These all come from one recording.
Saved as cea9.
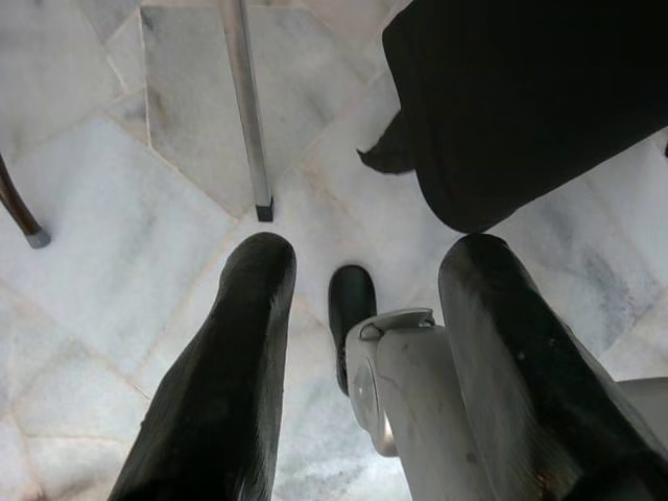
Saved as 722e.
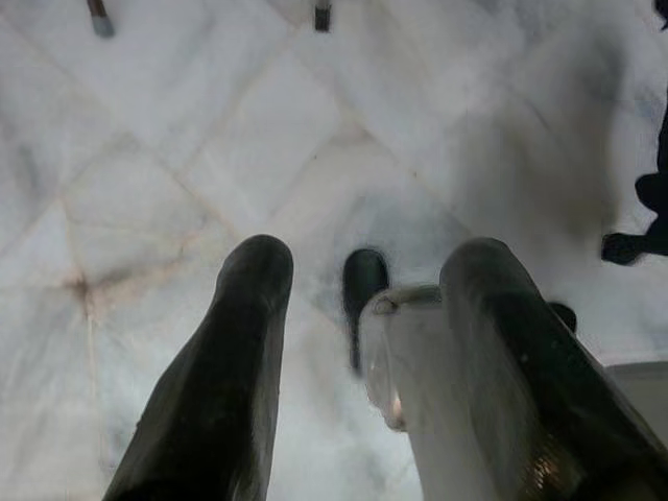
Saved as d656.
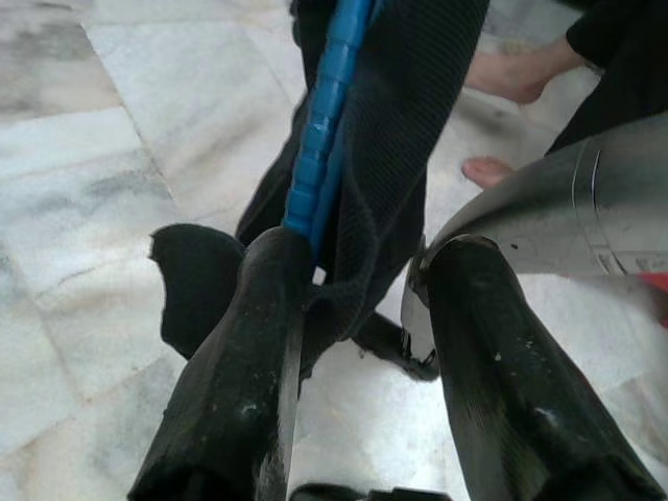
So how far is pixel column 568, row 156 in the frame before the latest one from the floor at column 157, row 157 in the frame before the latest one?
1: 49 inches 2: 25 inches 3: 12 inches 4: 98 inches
2
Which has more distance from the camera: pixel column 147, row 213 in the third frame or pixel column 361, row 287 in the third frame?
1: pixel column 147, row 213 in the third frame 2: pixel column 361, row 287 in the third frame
1
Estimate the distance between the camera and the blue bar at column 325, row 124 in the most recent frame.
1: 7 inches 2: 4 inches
2
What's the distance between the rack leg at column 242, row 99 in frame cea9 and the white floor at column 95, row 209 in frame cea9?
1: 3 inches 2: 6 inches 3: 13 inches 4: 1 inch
3
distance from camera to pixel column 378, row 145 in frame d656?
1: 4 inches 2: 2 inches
1
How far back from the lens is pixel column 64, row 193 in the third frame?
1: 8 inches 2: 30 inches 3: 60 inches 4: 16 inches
2
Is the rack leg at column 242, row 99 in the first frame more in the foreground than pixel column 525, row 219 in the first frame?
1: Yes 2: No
1
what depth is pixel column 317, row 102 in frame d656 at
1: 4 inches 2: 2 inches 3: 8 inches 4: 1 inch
1
